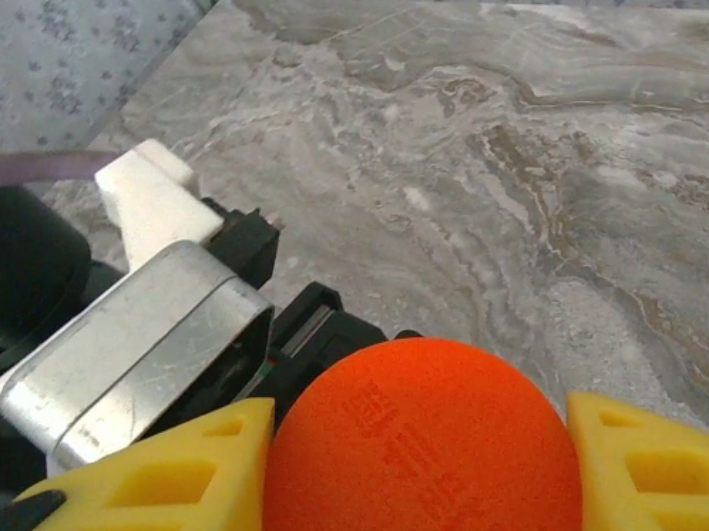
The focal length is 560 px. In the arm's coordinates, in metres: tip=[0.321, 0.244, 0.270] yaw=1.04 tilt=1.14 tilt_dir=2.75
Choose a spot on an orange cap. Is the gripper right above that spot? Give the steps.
Orange cap: pixel (422, 450)
Going straight down, the gripper lands at: (415, 427)
Offset right in the image ≈ 0.005 m
Offset up in the image ≈ -0.009 m
Image right, in the arm's axes = (cos(yaw), sin(yaw)) = (cos(1.04), sin(1.04)) = (0.506, 0.862)
Image up, in the arm's axes = (-sin(yaw), cos(yaw)) = (-0.862, 0.506)
Move = offset right × image right + offset up × image up = 0.005 × (0.506, 0.862) + (-0.009) × (-0.862, 0.506) = (0.010, 0.000) m
Goal = tip + move = (0.321, 0.244) + (0.010, 0.000) = (0.331, 0.244) m
Distance to move = √(0.010² + 0.000²) = 0.010 m
Lined up (within 0.02 m)? 0.010 < 0.02, so yes
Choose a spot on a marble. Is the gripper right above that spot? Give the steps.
Marble: pixel (604, 195)
Going straight down, the gripper lands at: (415, 427)
Offset right in the image ≈ 0.072 m
Offset up in the image ≈ 0.235 m
Image right, in the arm's axes = (cos(yaw), sin(yaw)) = (cos(1.04), sin(1.04)) = (0.506, 0.862)
Image up, in the arm's axes = (-sin(yaw), cos(yaw)) = (-0.862, 0.506)
Move = offset right × image right + offset up × image up = 0.072 × (0.506, 0.862) + 0.235 × (-0.862, 0.506) = (-0.166, 0.181) m
Goal = tip + move = (0.321, 0.244) + (-0.166, 0.181) = (0.155, 0.425) m
Distance to move = √((-0.166)² + 0.181²) = 0.246 m
Lined up (within 0.02 m)? 0.246 ≥ 0.02, so no
